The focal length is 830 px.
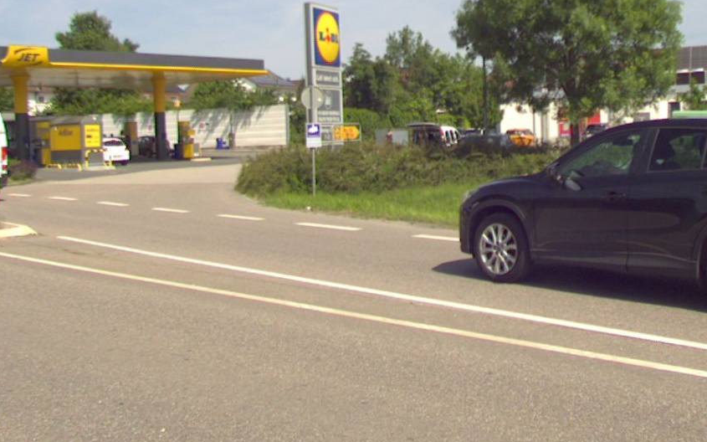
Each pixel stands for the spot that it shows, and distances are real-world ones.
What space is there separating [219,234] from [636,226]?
8.67 metres

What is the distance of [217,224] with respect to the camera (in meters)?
16.6

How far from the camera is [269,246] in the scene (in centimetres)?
1274

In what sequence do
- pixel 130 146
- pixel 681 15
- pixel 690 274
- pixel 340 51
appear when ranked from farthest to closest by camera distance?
pixel 130 146 → pixel 340 51 → pixel 681 15 → pixel 690 274

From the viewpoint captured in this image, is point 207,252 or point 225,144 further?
point 225,144

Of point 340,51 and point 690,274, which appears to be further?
point 340,51

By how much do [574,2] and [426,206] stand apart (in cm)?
573

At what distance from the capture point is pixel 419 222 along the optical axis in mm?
15813

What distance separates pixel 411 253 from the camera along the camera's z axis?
37.9 ft

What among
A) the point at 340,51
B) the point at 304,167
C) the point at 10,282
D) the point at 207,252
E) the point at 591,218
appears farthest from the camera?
the point at 340,51

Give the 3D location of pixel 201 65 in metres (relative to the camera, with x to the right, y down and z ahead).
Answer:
(-8.87, -8.84, 48.93)

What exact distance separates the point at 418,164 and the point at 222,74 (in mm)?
30910

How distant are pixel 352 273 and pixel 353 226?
597cm

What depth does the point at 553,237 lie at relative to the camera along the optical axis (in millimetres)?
8242

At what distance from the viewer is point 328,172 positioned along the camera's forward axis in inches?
872

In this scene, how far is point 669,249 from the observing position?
23.8ft

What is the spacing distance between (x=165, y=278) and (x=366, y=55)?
69.9m

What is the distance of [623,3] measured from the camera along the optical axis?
1889 cm

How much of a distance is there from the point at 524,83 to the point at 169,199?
10762mm

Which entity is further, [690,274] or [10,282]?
[10,282]

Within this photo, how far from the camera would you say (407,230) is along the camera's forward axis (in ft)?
48.5

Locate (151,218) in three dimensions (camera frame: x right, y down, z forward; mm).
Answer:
(-4356, -95, 18642)

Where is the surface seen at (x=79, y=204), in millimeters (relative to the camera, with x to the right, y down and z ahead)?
(-7396, -478, 23333)
